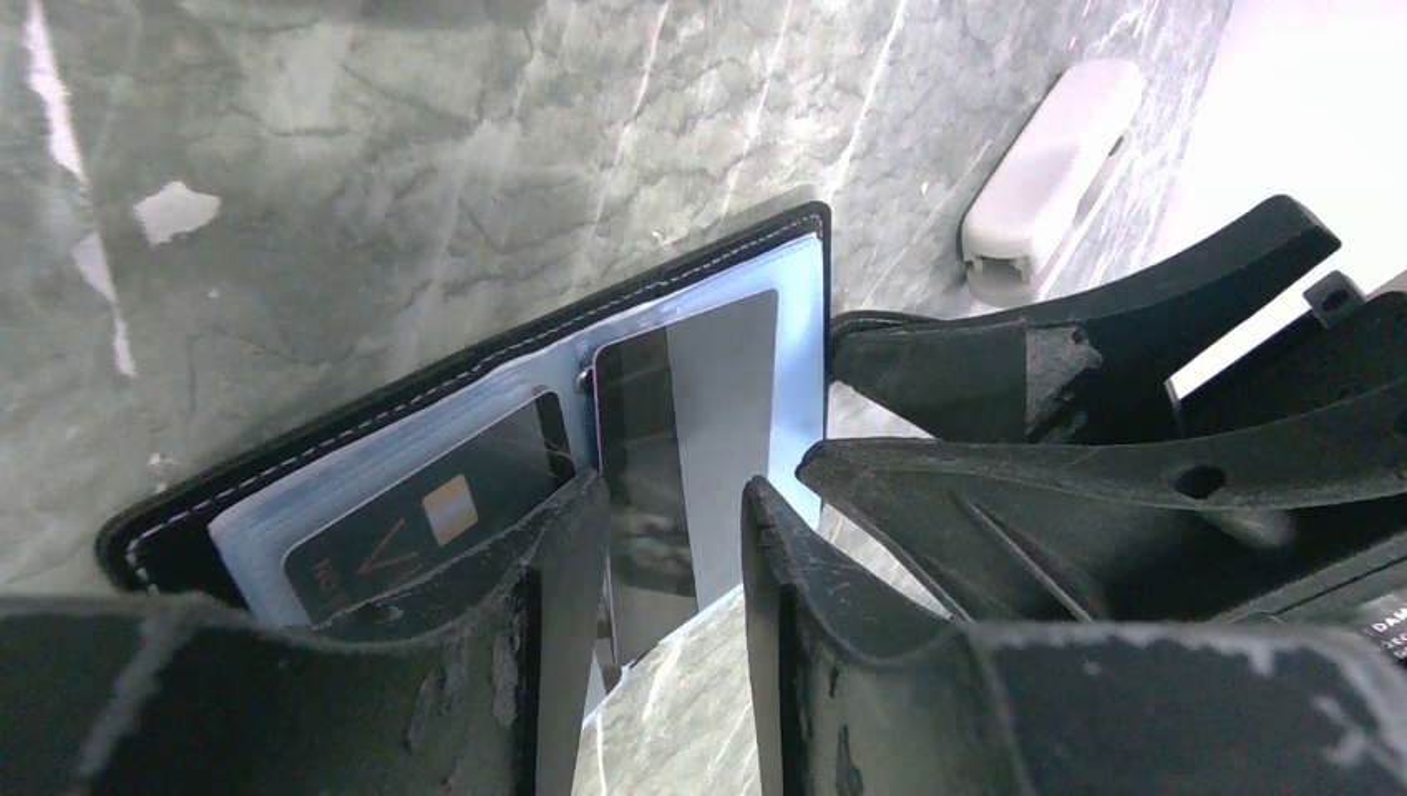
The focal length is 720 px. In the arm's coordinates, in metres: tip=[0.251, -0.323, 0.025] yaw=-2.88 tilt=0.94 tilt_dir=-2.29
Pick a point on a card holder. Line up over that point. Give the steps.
Card holder: pixel (500, 431)
Going straight down, the gripper lands at: (637, 469)
Offset right in the image ≈ -0.032 m
Offset up in the image ≈ 0.020 m
Image right, in the arm's axes = (cos(yaw), sin(yaw)) = (cos(-2.88), sin(-2.88)) = (-0.966, -0.259)
Image up, in the arm's axes = (-sin(yaw), cos(yaw)) = (0.259, -0.966)
Move = offset right × image right + offset up × image up = -0.032 × (-0.966, -0.259) + 0.020 × (0.259, -0.966) = (0.036, -0.011) m
Target = tip + move = (0.251, -0.323) + (0.036, -0.011) = (0.287, -0.334) m
Length of the move = √(0.036² + (-0.011)²) = 0.038 m
Lined up before moving (within 0.02 m)? 0.038 ≥ 0.02, so no
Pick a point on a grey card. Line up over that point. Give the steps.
Grey card: pixel (689, 431)
Going straight down, the gripper lands at: (637, 469)
Offset right in the image ≈ 0.016 m
Offset up in the image ≈ 0.003 m
Image right, in the arm's axes = (cos(yaw), sin(yaw)) = (cos(-2.88), sin(-2.88)) = (-0.966, -0.259)
Image up, in the arm's axes = (-sin(yaw), cos(yaw)) = (0.259, -0.966)
Move = offset right × image right + offset up × image up = 0.016 × (-0.966, -0.259) + 0.003 × (0.259, -0.966) = (-0.015, -0.007) m
Target = tip + move = (0.251, -0.323) + (-0.015, -0.007) = (0.236, -0.330) m
Length of the move = √((-0.015)² + (-0.007)²) = 0.017 m
Lined up before moving (within 0.02 m)? 0.017 < 0.02, so yes
